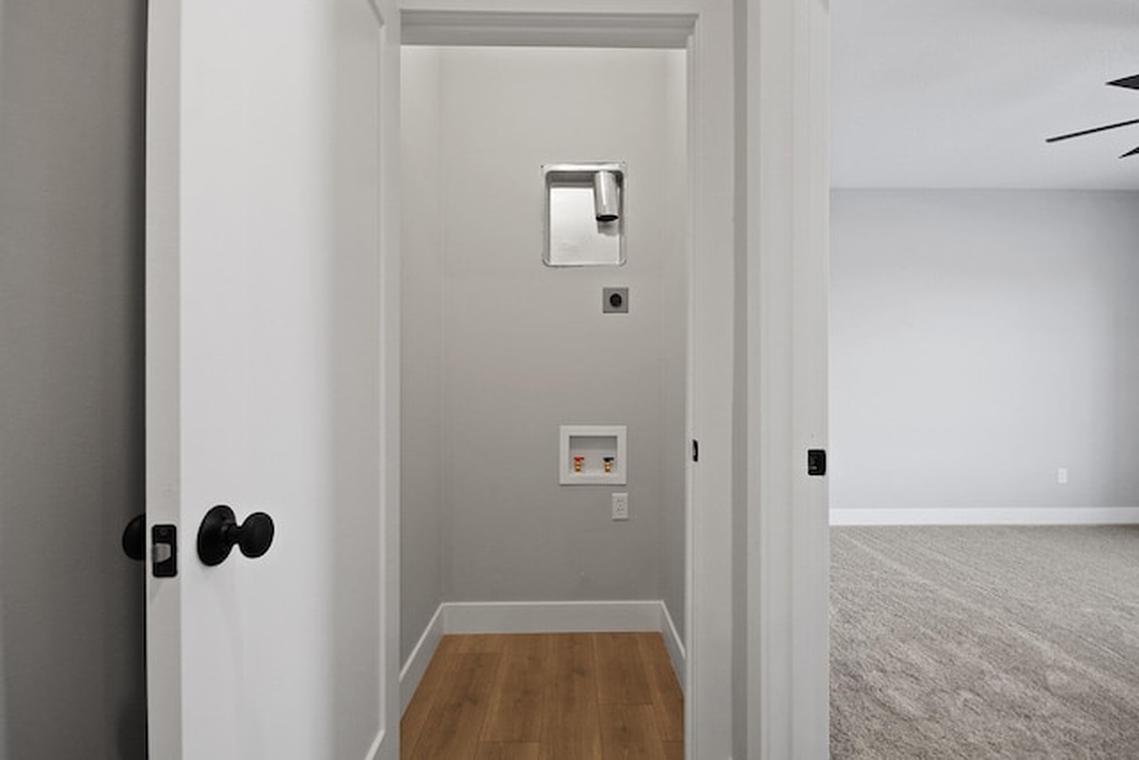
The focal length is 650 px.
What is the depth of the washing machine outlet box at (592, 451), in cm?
294.3
